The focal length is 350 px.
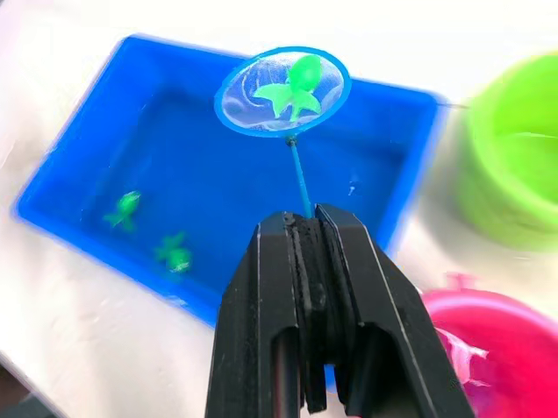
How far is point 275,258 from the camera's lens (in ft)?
0.22

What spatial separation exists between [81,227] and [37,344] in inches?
4.32

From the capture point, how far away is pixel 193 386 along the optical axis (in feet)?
0.85

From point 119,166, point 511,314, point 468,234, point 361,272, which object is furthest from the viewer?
point 119,166

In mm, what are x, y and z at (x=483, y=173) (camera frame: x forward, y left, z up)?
(196, -118, 21)

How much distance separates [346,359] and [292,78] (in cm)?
16.1

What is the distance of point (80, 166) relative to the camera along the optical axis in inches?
12.23

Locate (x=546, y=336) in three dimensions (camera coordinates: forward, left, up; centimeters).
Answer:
(16.7, -13.1, -6.3)

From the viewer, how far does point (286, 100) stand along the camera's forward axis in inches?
7.36

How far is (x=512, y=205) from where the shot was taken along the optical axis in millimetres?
189

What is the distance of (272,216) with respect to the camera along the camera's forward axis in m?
0.08

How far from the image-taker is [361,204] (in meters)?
0.26

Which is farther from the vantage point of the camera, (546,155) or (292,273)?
(546,155)

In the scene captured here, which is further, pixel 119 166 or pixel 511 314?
pixel 119 166

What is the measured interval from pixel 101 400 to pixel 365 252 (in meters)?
0.30

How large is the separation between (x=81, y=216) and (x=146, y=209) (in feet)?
0.23

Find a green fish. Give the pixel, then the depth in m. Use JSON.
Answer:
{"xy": [291, 91], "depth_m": 0.188}

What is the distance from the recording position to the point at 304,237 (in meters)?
0.08
